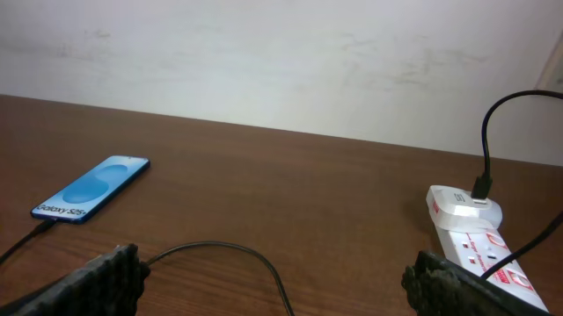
Which would the camera see as farther away: the point at (x=280, y=178) or the point at (x=455, y=234)? Tell me briefly.
Answer: Farther: the point at (x=280, y=178)
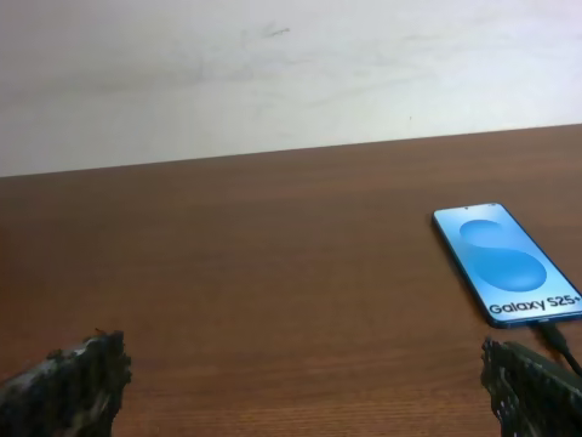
Which would the camera see as farther away: the point at (x=370, y=223) or the point at (x=508, y=145)? Tell me briefly.
Answer: Farther: the point at (x=508, y=145)
